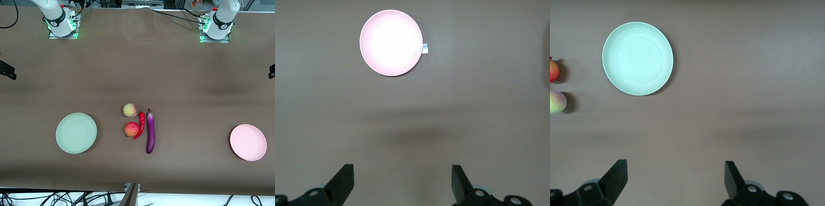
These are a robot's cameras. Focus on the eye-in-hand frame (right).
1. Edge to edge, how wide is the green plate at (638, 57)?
0.231 m
